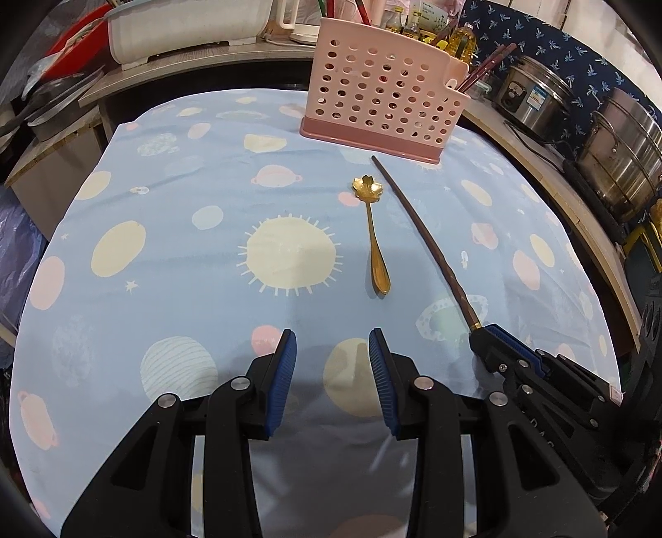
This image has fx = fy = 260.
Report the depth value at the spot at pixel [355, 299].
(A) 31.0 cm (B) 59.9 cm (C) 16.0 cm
(C) 16.0 cm
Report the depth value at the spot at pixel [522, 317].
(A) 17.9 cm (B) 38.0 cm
(A) 17.9 cm
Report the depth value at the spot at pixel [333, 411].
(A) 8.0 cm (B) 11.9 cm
(B) 11.9 cm
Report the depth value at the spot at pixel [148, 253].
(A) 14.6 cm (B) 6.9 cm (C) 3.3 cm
(A) 14.6 cm
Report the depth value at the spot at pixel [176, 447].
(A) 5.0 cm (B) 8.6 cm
(A) 5.0 cm
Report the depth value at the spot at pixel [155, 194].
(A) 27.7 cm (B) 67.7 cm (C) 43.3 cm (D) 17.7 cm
(D) 17.7 cm
